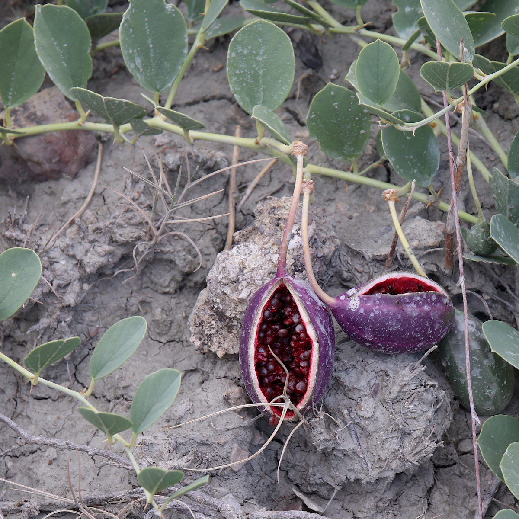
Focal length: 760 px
> Would you mind estimating how wide the split purple fruit at (286, 335) is? Tell me briefly.
Close to 31 mm.
> Do you know how wide the purple fruit skin at (316, 323) is? Tell me briefly.
Approximately 32 mm.
> Edge to edge, how wide is the green leaf at (63, 46)? Tell me briefly.
It measures about 21 mm.
> length the green unripe fruit at (481, 367) please
Tell me briefly.
40 mm, roughly.
> Check whether the width of the oval leaf at (261, 66) is under 10 mm. Return a boolean.
False
> From the image, estimate how long the purple fruit skin at (316, 323) really is. Tell me briefly.
50 mm end to end.
> Could you tell me the width of the red fruit pulp at (284, 347)? Tell me briefly.
Somewhere near 19 mm.
> What would a ruler say the green leaf at (63, 46) is, lengthwise? Tell me briefly.
It's about 37 mm long.
